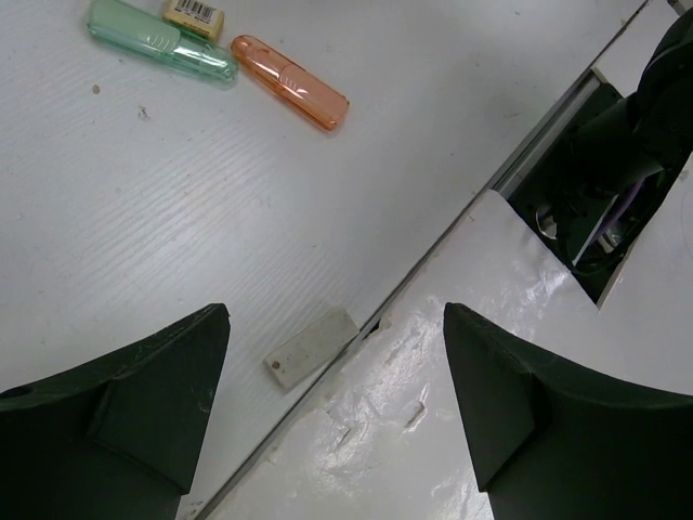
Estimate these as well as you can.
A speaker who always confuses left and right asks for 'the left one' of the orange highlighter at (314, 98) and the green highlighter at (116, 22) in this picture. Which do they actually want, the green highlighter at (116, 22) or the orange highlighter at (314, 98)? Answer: the orange highlighter
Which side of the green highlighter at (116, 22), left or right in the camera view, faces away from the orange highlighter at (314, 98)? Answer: left
